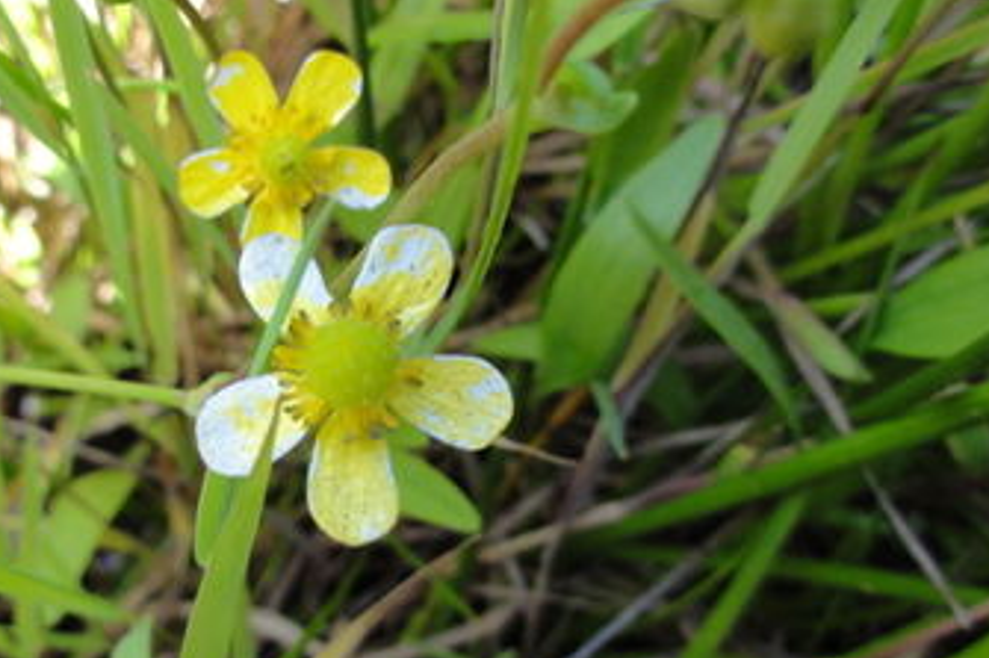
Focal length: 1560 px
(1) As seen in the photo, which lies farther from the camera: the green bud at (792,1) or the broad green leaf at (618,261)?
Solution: broad green leaf
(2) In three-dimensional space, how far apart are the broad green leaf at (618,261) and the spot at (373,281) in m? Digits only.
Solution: 0.021
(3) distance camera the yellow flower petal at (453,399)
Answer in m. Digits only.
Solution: 0.082
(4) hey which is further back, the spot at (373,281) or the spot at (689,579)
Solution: spot at (689,579)
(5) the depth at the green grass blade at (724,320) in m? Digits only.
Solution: 0.089
